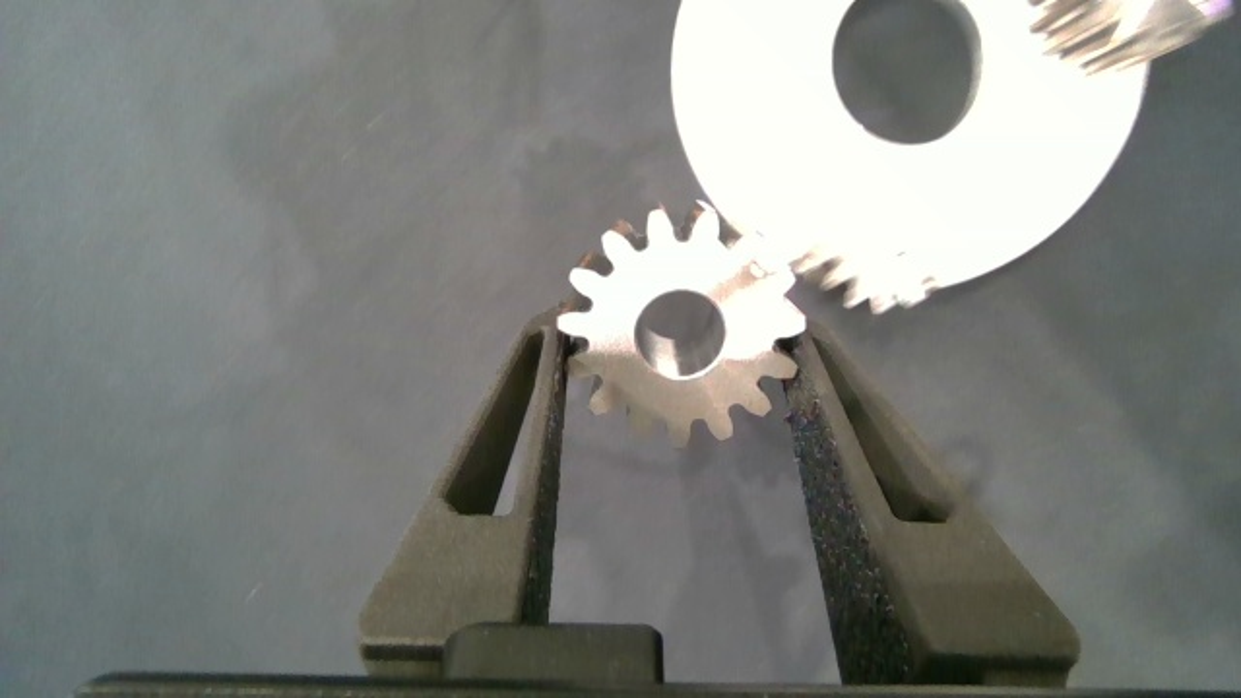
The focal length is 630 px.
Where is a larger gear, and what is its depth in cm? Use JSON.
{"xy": [679, 371], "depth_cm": 11.2}
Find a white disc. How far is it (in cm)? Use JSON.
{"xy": [951, 202], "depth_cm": 19.6}
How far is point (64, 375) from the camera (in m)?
0.220
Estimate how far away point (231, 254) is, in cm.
21.2
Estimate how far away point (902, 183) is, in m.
0.196
